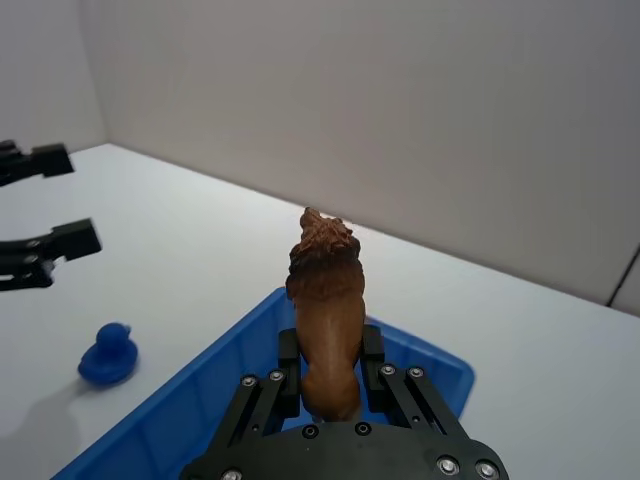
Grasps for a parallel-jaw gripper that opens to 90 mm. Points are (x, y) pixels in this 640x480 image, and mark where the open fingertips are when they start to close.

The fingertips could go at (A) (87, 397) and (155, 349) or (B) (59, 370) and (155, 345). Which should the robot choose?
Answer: B

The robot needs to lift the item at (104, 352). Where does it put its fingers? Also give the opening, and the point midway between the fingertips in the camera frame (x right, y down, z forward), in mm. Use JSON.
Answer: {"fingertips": [[74, 384], [142, 339]], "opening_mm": 65, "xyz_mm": [-188, 109, 354]}

